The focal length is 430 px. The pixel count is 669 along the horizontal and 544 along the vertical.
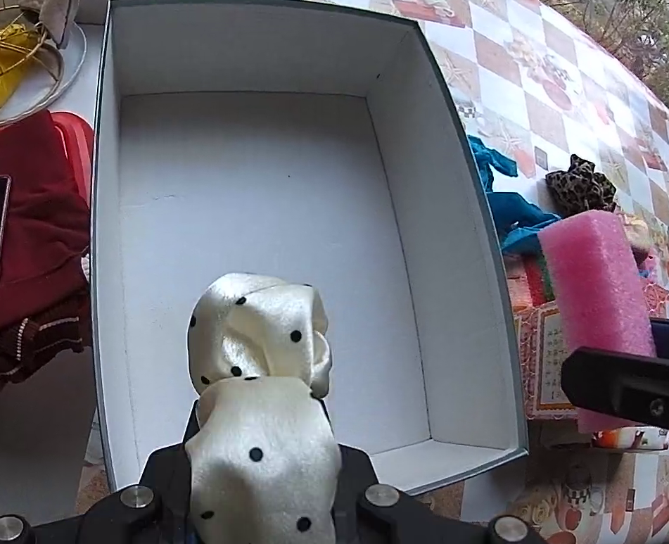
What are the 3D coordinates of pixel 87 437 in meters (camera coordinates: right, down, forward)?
(-0.448, 0.305, 0.661)

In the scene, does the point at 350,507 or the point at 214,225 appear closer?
the point at 350,507

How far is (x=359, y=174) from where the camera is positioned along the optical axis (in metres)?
0.326

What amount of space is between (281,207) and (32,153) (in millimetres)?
424

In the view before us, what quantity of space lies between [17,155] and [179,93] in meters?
0.353

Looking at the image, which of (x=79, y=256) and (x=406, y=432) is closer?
(x=406, y=432)

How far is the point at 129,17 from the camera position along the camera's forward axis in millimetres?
209

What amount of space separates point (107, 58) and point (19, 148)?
414 millimetres

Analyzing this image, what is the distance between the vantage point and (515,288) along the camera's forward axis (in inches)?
12.55

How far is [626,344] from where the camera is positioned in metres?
0.111

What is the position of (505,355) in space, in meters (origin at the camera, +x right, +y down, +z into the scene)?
(0.095, 0.043, 0.222)

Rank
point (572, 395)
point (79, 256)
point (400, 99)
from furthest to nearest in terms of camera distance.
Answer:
point (79, 256) > point (400, 99) > point (572, 395)

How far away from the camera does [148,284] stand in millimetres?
250

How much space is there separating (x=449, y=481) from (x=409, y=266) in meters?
0.165

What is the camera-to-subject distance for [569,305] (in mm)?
126

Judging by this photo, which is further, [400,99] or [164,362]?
[400,99]

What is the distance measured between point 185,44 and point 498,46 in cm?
38.5

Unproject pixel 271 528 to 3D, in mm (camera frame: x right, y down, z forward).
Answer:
(-9, 43, 63)

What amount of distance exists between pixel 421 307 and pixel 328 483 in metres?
0.236

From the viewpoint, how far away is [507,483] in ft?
0.978

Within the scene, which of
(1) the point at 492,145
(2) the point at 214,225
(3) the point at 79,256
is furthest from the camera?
(3) the point at 79,256

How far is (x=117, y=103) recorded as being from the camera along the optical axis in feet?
0.815

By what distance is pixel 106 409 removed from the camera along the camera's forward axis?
14.9 centimetres
